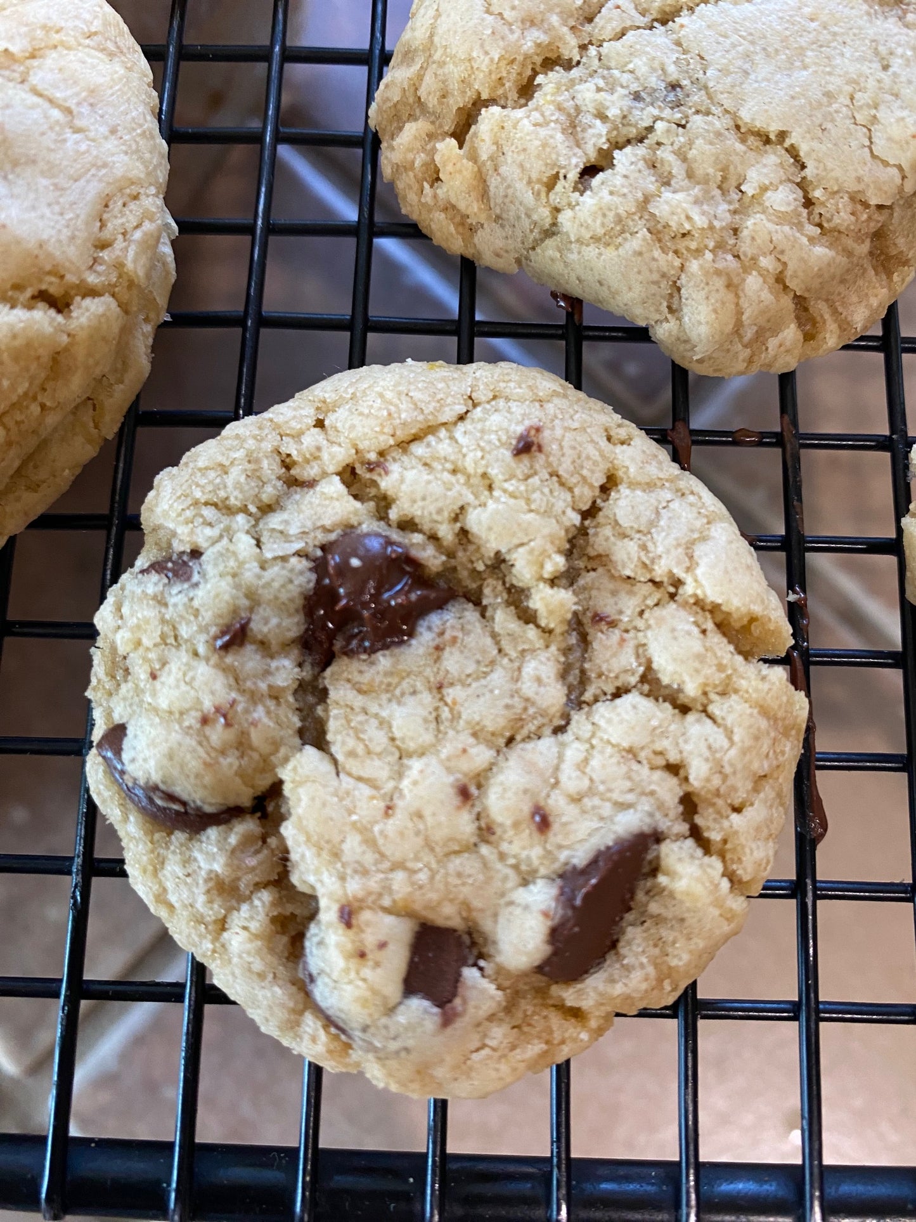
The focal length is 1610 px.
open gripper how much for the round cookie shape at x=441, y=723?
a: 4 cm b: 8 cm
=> b
